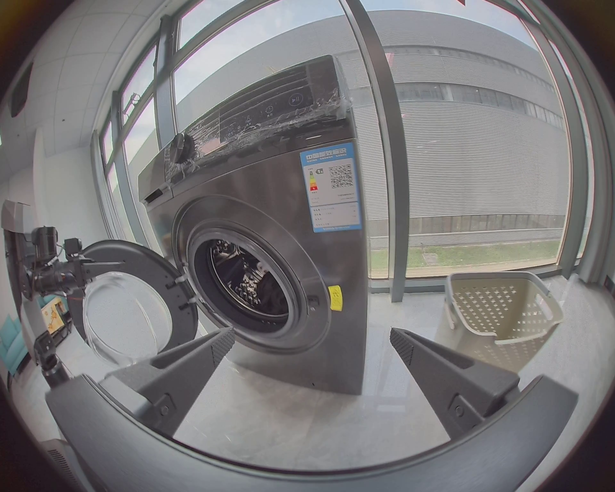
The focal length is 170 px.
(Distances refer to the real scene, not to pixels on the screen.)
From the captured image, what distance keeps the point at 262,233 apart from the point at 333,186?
140mm

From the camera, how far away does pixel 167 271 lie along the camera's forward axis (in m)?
0.37

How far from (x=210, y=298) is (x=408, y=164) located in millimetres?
890

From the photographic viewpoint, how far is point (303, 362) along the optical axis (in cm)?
41.0

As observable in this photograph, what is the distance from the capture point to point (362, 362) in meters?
0.34

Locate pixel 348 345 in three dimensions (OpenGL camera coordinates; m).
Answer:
(0.087, -0.215, -0.321)

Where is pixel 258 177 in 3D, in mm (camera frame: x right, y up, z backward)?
(-70, 98, -224)

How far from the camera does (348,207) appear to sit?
0.679 feet

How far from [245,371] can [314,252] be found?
69.3cm

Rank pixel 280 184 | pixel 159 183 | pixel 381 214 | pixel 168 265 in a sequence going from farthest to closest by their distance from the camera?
pixel 381 214
pixel 168 265
pixel 159 183
pixel 280 184

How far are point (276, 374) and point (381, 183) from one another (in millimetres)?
913

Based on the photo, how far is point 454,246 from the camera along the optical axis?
691 millimetres

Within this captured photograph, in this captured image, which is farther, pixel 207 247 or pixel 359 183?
pixel 207 247

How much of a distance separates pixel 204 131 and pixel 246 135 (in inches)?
3.98

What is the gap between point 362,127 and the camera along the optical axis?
655 mm

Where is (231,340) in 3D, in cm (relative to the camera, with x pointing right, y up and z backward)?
(-4.8, -5.9, -8.9)

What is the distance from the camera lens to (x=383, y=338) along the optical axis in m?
0.64

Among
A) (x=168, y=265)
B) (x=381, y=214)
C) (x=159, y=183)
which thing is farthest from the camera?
(x=381, y=214)

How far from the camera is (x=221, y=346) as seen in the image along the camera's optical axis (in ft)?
0.26

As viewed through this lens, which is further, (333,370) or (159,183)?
(333,370)

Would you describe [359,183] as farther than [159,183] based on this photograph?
No

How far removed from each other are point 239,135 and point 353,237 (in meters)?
0.21

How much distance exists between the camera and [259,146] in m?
0.20
